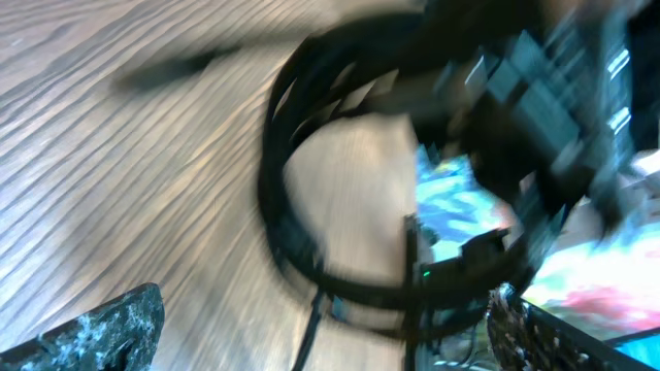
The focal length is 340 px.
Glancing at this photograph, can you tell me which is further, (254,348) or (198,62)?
(198,62)

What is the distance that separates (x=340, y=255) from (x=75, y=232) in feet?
0.909

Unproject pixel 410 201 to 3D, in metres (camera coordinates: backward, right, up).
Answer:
(-0.717, 0.171, -0.033)

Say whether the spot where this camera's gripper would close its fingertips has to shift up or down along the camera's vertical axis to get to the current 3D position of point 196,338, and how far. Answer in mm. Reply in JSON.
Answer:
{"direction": "down", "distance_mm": 67}

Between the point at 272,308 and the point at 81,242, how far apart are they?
15.3 cm

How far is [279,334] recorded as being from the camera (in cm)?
28.1

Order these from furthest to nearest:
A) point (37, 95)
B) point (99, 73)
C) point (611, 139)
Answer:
point (99, 73) > point (37, 95) > point (611, 139)

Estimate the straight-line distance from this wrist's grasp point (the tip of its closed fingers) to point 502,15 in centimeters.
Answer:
12.0

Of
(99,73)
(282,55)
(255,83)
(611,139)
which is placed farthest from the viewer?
(282,55)

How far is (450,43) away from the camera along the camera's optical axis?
0.132 metres

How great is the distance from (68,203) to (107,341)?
0.155m

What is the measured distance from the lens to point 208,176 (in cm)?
28.0

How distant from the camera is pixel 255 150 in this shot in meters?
0.345

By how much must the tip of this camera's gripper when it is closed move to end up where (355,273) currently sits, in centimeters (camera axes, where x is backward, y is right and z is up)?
(-32.4, 3.1, -7.6)

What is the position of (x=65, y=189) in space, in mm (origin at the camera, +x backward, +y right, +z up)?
(-189, -151, -2)

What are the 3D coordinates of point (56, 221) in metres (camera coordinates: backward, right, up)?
(-0.179, -0.149, -0.019)

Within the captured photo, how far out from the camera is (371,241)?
49.2 centimetres

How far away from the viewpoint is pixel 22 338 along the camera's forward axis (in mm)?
152

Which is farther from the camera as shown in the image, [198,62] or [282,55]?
[282,55]

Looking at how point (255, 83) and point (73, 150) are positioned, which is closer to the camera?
point (73, 150)

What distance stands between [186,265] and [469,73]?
212 mm

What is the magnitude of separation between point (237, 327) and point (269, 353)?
0.038 m

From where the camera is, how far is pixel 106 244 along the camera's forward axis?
0.642ft

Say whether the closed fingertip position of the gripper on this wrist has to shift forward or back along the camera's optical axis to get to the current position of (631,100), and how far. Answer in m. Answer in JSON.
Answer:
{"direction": "forward", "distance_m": 0.037}

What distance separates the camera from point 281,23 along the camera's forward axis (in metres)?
0.514

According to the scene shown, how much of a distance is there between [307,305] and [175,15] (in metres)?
0.307

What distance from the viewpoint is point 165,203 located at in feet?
0.782
